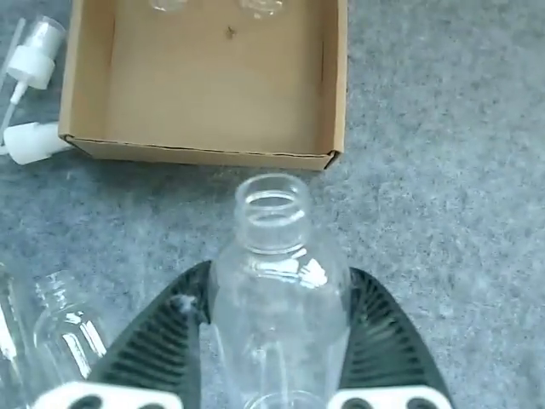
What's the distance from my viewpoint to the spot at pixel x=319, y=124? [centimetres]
24.9
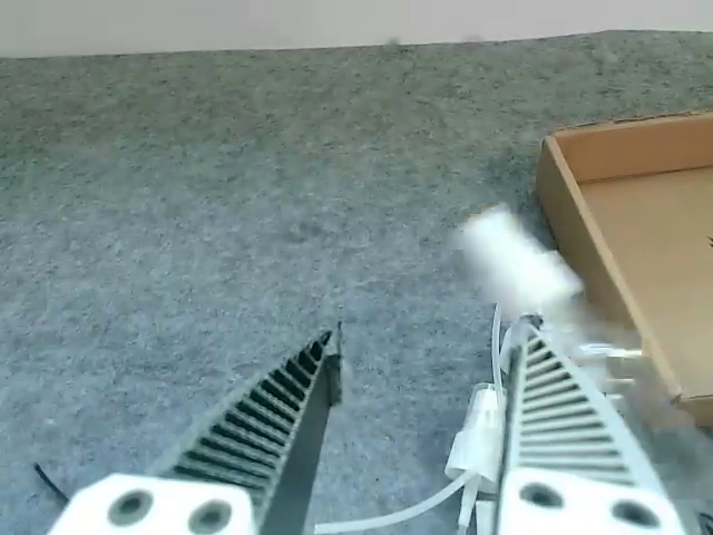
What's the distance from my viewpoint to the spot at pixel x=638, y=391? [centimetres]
20.6
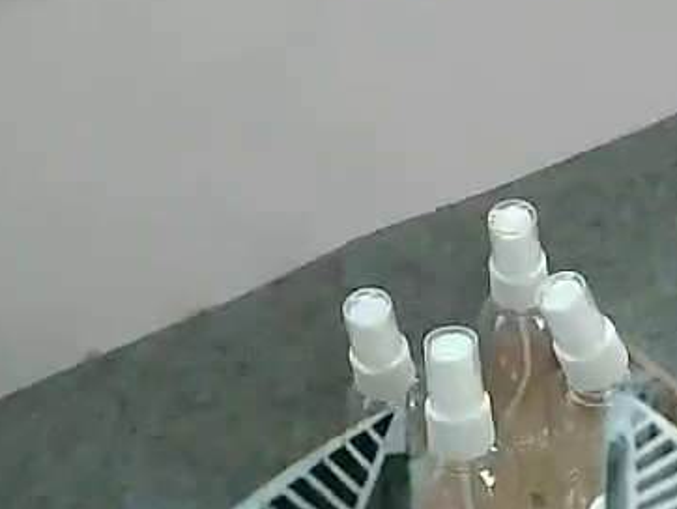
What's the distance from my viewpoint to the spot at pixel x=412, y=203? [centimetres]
52.0
